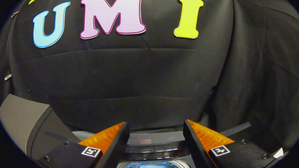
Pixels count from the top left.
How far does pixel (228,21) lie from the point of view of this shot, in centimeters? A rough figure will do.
Around 48 centimeters
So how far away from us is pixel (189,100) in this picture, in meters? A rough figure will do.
Around 0.77 meters
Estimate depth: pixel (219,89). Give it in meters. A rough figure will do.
Around 0.69 meters
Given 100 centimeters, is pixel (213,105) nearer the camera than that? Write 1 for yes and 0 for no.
1
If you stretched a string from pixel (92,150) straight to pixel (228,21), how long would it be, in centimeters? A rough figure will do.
Around 87 centimeters
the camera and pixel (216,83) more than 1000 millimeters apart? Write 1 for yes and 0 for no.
0
